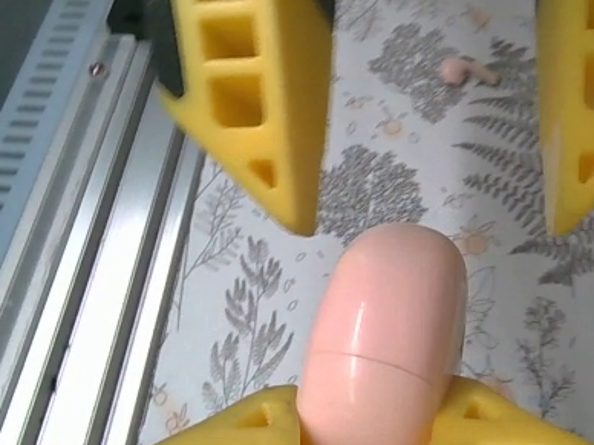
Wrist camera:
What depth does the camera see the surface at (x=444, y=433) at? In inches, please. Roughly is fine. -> 3 inches.
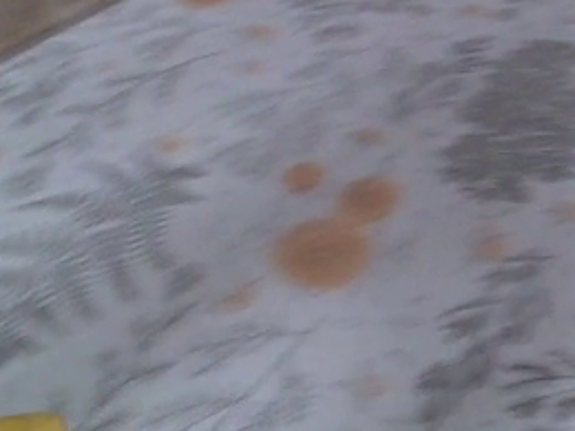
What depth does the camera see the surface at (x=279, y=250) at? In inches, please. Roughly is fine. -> 16 inches.
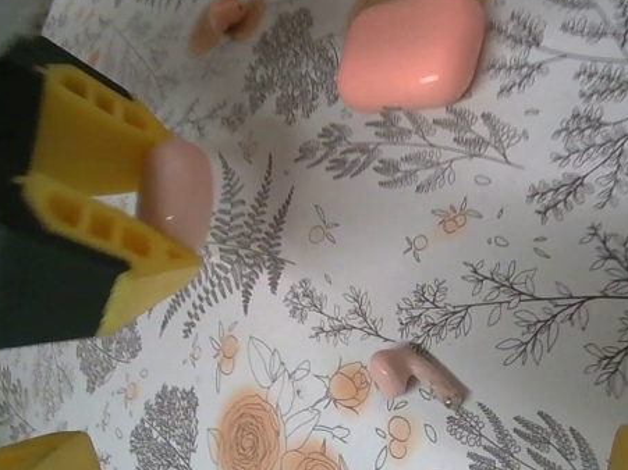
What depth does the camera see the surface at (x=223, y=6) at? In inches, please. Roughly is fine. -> 12 inches.
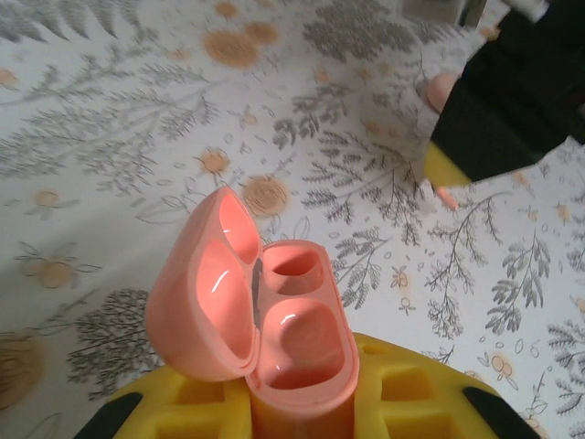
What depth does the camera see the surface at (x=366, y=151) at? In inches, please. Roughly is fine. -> 11 inches.
